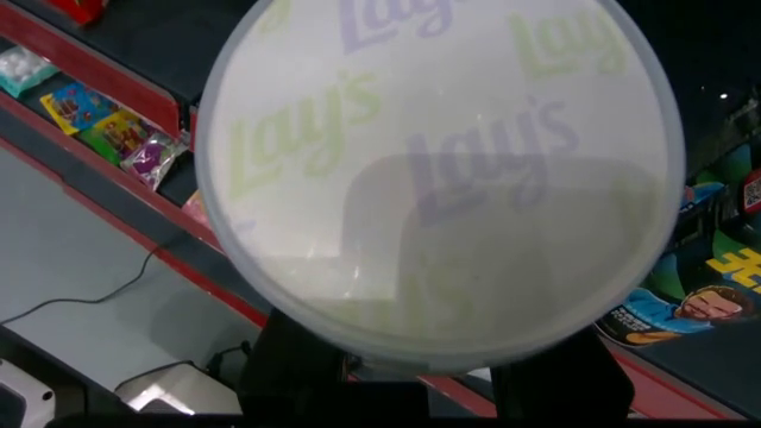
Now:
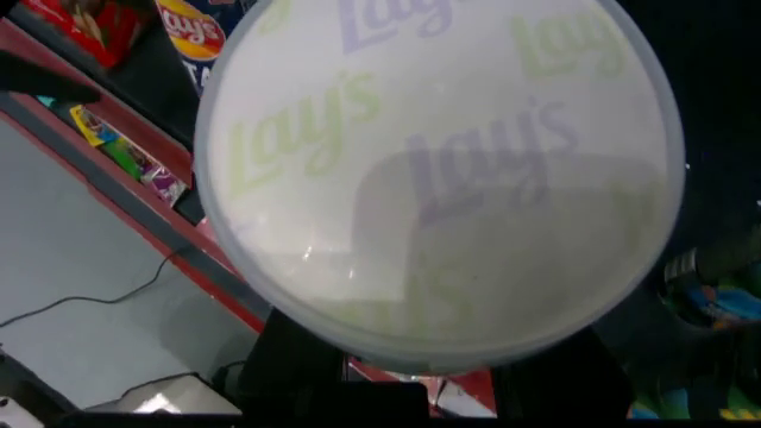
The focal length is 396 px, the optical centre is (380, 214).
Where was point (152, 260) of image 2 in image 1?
[136, 257]
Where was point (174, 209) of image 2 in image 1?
[157, 193]
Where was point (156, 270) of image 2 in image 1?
[141, 266]
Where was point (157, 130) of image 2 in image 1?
[140, 81]
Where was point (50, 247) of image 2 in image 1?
[27, 251]
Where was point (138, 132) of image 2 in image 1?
[120, 87]
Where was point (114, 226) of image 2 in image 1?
[94, 225]
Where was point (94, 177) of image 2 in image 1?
[69, 176]
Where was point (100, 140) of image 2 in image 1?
[75, 129]
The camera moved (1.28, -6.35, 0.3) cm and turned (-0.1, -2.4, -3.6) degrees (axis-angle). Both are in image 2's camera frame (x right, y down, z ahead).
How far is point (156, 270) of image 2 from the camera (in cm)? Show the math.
Same point in image 1: (141, 266)
Lens distortion: small
With the camera's turn undone = (141, 266) rotated by (0.1, 2.4, 3.6) degrees = (160, 250)
Parallax in y = 250 - 270 = -20 px
Pixels from centre = 250 - 214 = 36 px
Depth = (focal length * move down - pixels from centre * move ahead) / parallax = (396 * (-6.35) - 36 * 0.3) / (-20) = (-2514.6 - 10.8) / (-20) = -2525.4 / (-20) = 126.3 cm
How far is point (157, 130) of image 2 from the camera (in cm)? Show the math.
Same point in image 1: (140, 81)
Lens distortion: small
With the camera's turn undone = (140, 81) rotated by (0.1, 2.4, 3.6) degrees = (171, 69)
Parallax in y = 69 - 130 = -61 px
Pixels from centre = 69 - 214 = -145 px
Depth = (focal length * move down - pixels from centre * move ahead) / parallax = (396 * (-6.35) - (-145) * 0.3) / (-61) = (-2514.6 - (-43.5)) / (-61) = -2471.1 / (-61) = 40.5 cm
